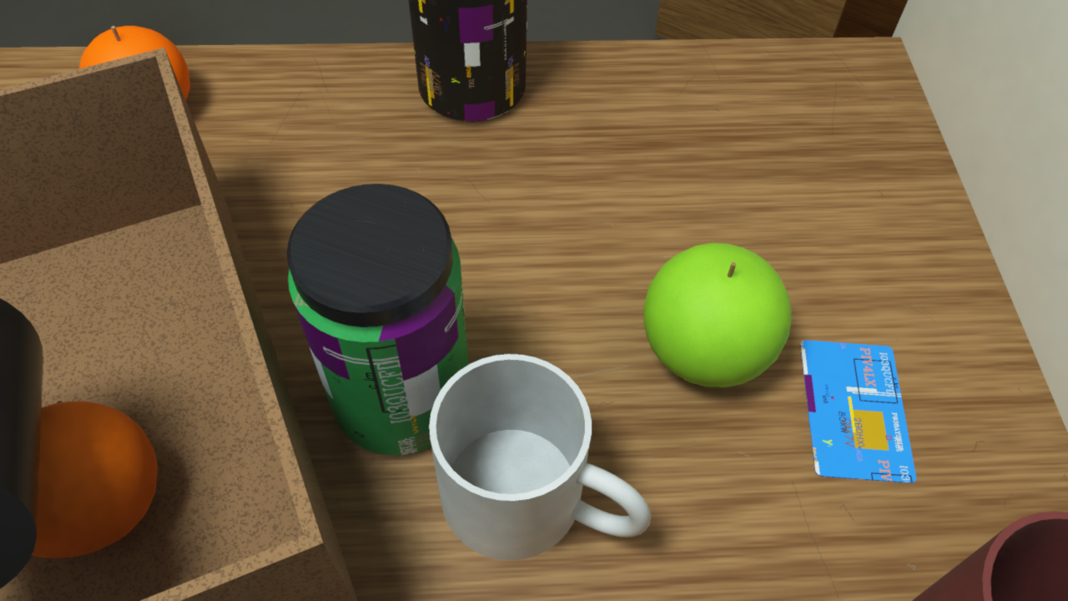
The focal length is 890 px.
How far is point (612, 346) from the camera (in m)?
0.521
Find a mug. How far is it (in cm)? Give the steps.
Pixel: (521, 451)
Edge pixels: (514, 355), (553, 545)
Size in the image = √((553 − 514)² + (545 − 355)²) = 194 px
Physical size ≈ 9.9 cm
Depth = focal length × physical size / size in the image = 890 × 9.9 / 194 = 45.4 cm
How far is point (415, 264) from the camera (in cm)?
37.8
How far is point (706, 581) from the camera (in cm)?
44.4
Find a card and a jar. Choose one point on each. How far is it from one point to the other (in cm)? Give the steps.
Card: pixel (856, 412), depth ≈ 49.9 cm
Jar: pixel (380, 310), depth ≈ 36.7 cm
Offset in the image plane ≈ 25.2 cm
Depth offset = 49.9 − 36.7 = 13.2 cm
Total distance = √(offset in the image plane² + depth offset²) = √(25.2² + 13.2²) = 28.4 cm
